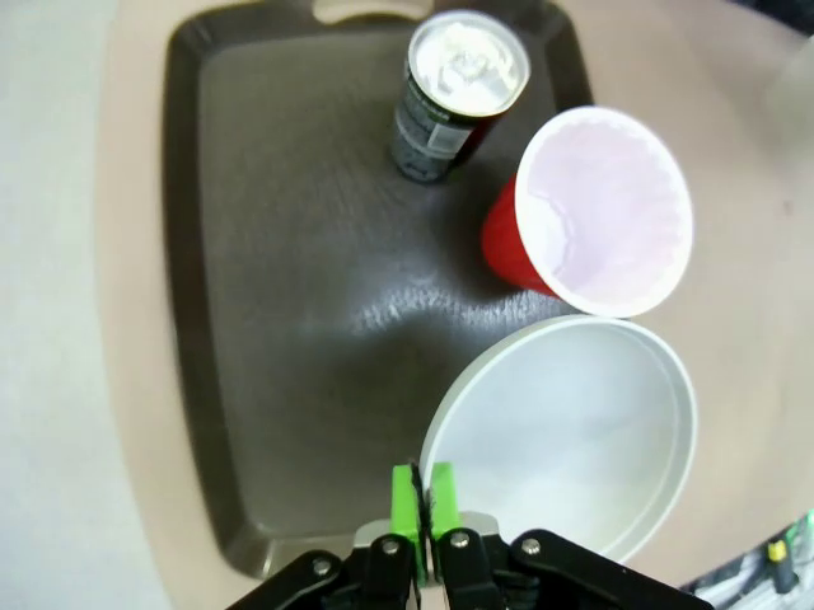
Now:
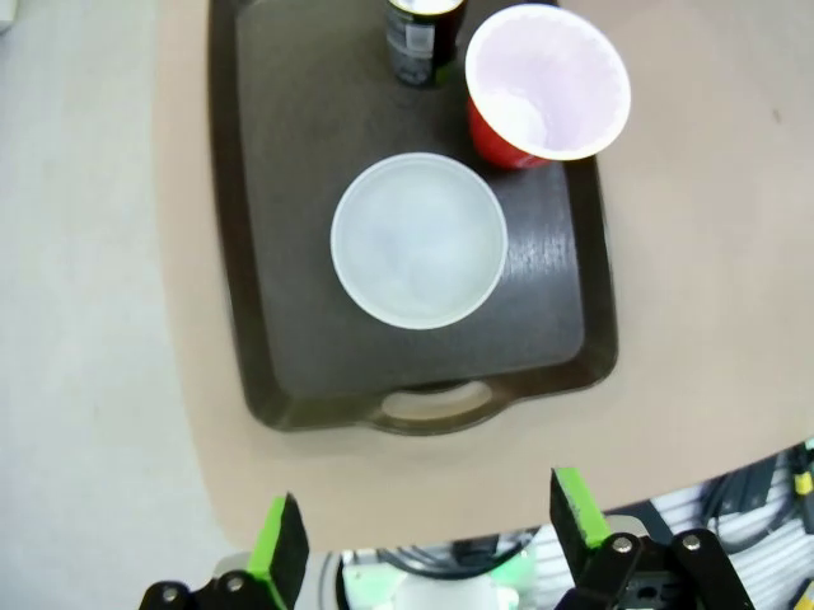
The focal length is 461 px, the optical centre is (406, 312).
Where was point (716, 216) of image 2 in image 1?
[728, 325]
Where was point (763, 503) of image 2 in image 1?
[737, 572]
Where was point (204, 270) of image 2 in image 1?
[159, 393]
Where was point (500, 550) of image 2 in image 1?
out of view
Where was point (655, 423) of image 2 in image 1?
[652, 539]
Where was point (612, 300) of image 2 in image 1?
hidden
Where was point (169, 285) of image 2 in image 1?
[119, 406]
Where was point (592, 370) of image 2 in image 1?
hidden
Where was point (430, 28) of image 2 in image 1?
[466, 131]
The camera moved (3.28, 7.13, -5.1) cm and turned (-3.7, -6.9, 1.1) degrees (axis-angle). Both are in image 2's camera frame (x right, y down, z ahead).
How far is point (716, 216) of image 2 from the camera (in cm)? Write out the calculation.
Match in image 1: (728, 325)
Lens distortion: too large to triangulate
Depth by eye ~ 34.1 cm
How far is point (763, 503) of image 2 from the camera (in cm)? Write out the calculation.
Match in image 1: (737, 572)
Lens distortion: too large to triangulate
Depth by eye ~ 51.5 cm
